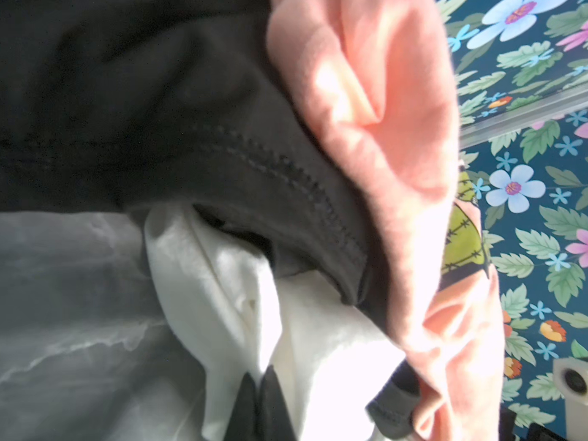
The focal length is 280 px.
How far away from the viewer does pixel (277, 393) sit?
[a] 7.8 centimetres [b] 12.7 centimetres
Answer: [a] 7.8 centimetres
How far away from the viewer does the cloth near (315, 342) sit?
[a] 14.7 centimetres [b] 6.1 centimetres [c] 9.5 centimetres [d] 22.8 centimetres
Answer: [c] 9.5 centimetres
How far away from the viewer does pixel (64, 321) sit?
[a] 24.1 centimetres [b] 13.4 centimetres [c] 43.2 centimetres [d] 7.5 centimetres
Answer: [d] 7.5 centimetres
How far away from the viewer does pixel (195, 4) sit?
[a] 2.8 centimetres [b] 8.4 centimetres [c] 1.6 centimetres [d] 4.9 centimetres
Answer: [b] 8.4 centimetres
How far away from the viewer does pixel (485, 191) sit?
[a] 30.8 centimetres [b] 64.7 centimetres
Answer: [b] 64.7 centimetres
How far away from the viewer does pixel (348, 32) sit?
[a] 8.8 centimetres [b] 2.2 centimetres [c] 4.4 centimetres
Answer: [a] 8.8 centimetres
